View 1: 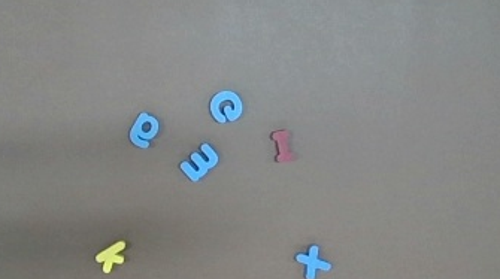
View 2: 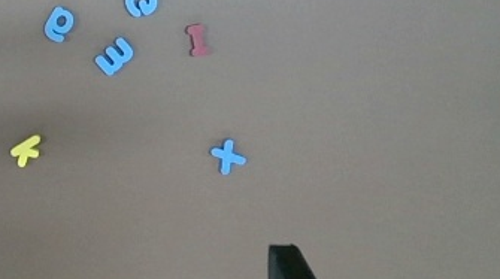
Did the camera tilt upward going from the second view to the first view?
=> Yes
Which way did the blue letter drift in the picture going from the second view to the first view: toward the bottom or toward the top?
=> Toward the bottom
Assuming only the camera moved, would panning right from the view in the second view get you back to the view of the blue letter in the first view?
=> No
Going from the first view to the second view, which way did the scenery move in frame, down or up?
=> Up
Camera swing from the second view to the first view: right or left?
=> Left
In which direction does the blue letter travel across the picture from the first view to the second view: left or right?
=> Left
